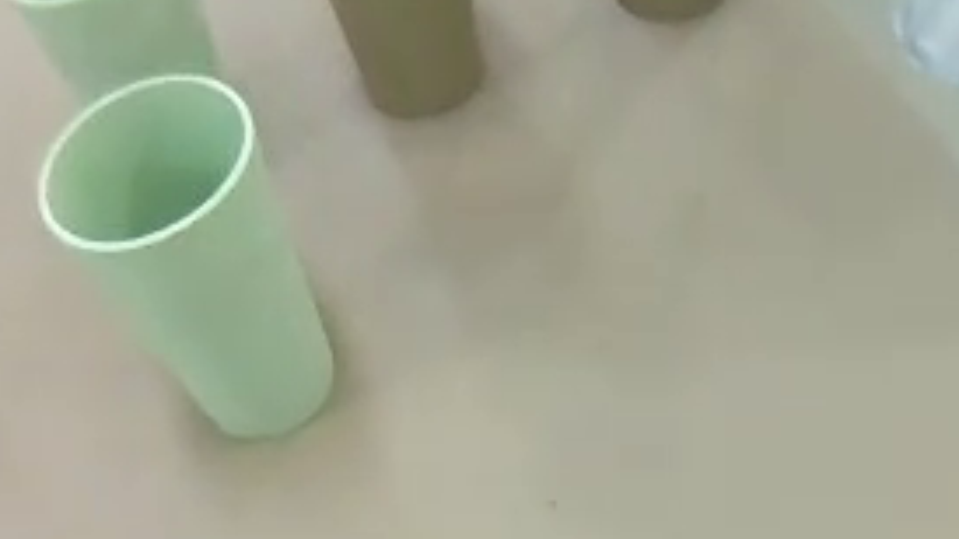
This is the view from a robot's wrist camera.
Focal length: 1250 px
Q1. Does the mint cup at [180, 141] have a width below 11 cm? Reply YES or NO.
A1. YES.

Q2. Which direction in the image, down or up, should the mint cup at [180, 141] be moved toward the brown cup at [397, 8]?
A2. up

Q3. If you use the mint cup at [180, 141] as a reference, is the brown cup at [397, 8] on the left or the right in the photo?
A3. right

